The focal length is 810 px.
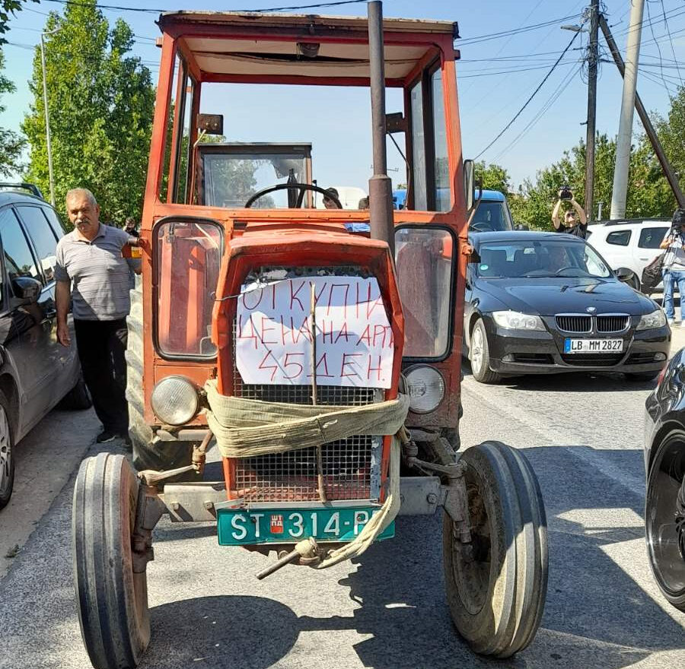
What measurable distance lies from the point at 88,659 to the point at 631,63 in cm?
2000

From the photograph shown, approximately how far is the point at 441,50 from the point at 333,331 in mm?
1952

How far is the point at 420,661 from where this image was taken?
3252 millimetres

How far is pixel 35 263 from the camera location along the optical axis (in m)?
6.52

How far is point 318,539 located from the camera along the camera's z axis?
295 cm

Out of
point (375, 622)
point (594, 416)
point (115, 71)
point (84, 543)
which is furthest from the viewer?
point (115, 71)

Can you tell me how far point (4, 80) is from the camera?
3634cm

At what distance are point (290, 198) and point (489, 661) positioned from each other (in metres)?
2.73

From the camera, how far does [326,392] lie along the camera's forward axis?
2.96 metres

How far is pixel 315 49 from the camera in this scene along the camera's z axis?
14.1ft

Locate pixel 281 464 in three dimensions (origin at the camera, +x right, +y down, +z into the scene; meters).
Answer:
(-0.23, 0.49, 3.04)

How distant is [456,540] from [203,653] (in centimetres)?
115

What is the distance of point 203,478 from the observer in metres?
5.46

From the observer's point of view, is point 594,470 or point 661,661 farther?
point 594,470

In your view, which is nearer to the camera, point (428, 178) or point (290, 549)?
point (290, 549)

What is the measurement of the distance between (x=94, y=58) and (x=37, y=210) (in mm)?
33638

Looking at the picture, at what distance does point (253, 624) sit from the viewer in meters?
3.57

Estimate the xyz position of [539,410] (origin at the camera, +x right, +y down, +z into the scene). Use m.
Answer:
(1.86, 0.72, 7.68)

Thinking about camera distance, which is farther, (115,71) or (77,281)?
(115,71)

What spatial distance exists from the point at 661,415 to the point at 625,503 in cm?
141

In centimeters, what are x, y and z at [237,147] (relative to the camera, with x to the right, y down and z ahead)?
(-67, -120, 521)

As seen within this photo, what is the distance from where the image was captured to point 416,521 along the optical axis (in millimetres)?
4844

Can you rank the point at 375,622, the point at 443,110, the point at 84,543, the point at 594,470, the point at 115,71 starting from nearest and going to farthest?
1. the point at 84,543
2. the point at 375,622
3. the point at 443,110
4. the point at 594,470
5. the point at 115,71
